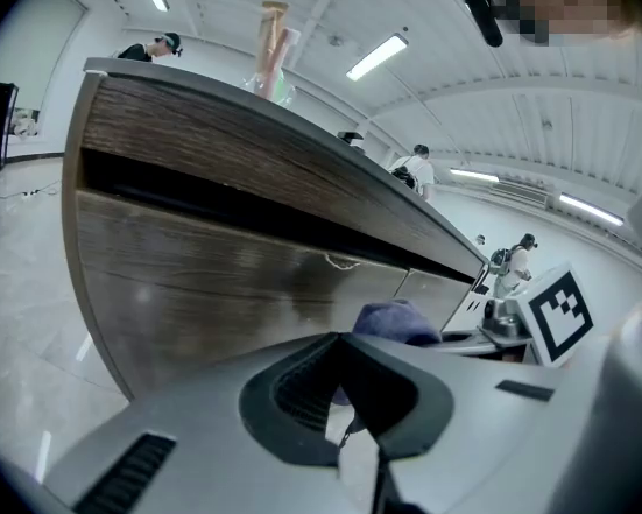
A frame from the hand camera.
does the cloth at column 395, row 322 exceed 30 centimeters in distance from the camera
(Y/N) N
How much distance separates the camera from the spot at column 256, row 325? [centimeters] 18 centimeters
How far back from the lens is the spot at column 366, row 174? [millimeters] 144 millimeters
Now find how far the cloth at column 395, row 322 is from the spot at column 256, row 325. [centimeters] 14 centimeters
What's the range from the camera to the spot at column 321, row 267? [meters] 0.17 meters
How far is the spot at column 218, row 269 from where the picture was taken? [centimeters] 13 centimeters
